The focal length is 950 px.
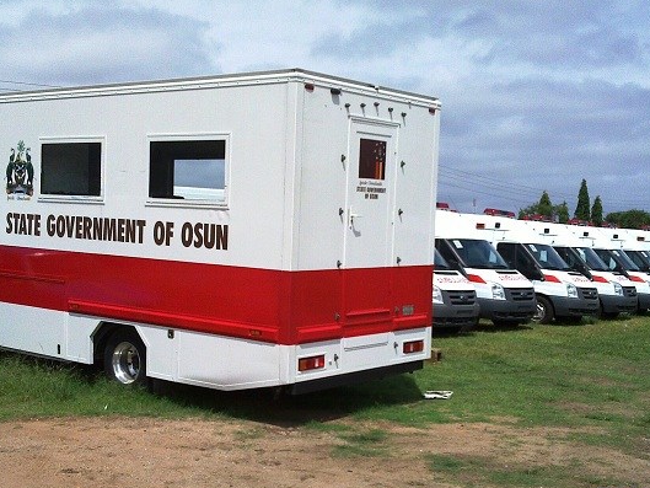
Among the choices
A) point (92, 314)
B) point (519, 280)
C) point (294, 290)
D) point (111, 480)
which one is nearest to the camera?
point (111, 480)

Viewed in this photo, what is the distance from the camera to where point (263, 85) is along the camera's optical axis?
9.31 m

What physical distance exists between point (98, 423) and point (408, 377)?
4.69 meters

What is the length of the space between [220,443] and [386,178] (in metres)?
3.44

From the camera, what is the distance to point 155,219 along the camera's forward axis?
33.5ft

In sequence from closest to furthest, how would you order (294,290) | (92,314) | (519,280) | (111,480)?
(111,480) < (294,290) < (92,314) < (519,280)

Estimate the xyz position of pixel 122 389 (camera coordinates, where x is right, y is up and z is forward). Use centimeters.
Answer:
(-230, -164, 1068)

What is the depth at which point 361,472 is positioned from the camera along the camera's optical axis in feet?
26.2

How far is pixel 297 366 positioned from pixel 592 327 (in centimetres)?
1431

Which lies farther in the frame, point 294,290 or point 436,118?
point 436,118

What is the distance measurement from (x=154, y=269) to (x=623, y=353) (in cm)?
1001

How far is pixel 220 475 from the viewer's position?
7768 mm

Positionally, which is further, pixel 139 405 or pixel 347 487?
pixel 139 405

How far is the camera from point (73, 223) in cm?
1108

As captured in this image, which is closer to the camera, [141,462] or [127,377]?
[141,462]

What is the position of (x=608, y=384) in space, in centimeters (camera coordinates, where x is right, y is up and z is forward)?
(400, -198, 1338)

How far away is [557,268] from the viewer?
22.8 meters

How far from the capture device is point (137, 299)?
409 inches

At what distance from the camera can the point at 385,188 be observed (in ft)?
34.2

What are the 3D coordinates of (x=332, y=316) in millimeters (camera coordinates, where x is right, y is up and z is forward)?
(76, -744, 9709)

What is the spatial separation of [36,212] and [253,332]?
150 inches

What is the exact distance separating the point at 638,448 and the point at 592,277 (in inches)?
580

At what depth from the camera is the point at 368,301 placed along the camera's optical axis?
1022 centimetres
